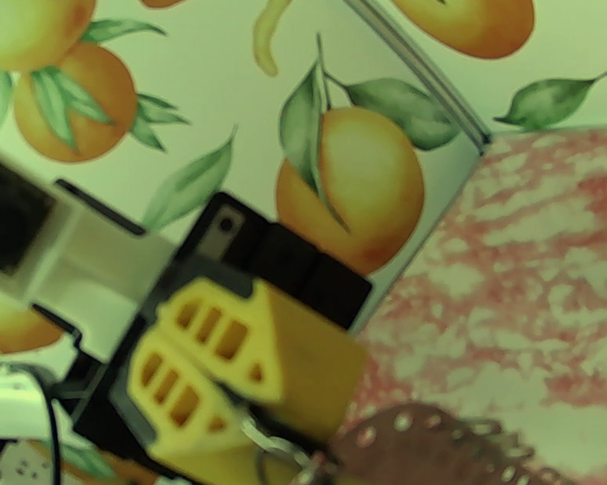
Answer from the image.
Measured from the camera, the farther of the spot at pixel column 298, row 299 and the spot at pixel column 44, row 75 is the spot at pixel column 44, row 75.
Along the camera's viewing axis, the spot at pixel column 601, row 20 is 504 millimetres out.
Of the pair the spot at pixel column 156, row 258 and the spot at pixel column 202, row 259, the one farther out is the spot at pixel column 156, row 258.
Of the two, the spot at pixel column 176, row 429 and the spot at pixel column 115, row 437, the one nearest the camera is the spot at pixel column 176, row 429.
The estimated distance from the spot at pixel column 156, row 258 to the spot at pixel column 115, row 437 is 66 millimetres.
